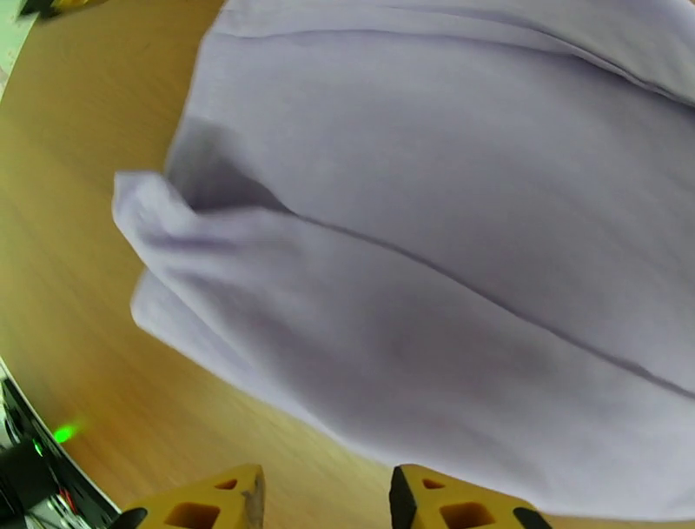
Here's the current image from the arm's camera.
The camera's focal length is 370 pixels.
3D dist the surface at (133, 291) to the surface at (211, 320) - 5.0 cm
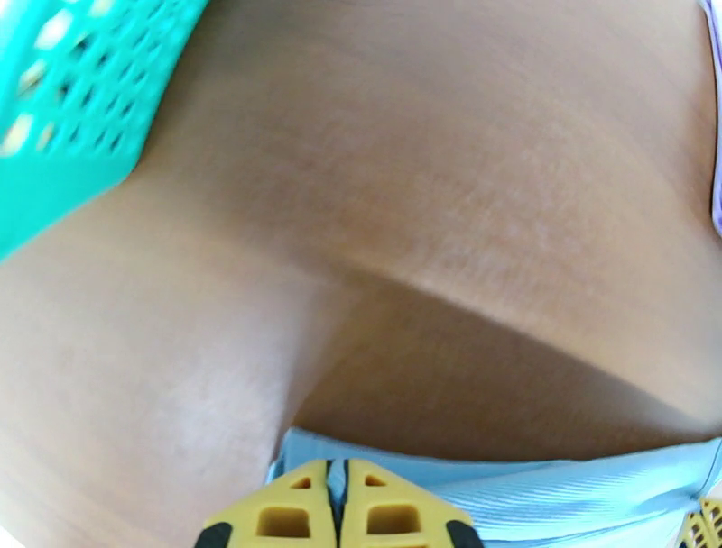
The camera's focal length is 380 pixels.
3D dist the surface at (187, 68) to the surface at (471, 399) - 17.9 cm
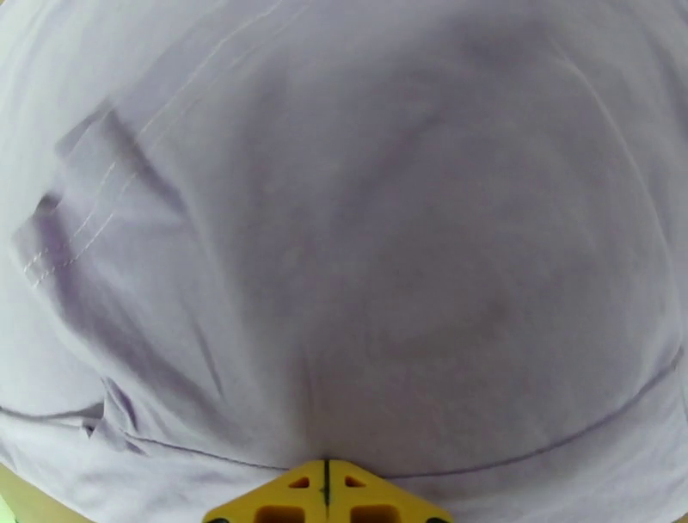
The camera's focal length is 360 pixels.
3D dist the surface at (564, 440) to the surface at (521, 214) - 6.2 cm
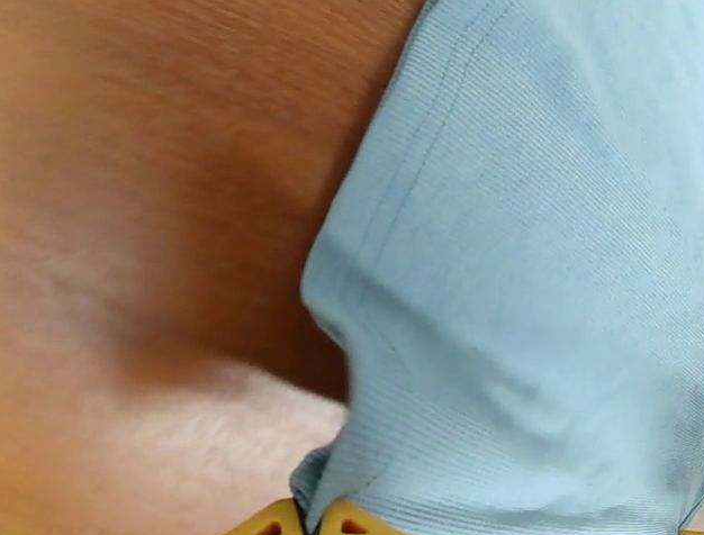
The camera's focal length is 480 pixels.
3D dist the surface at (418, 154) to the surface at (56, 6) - 10.1 cm
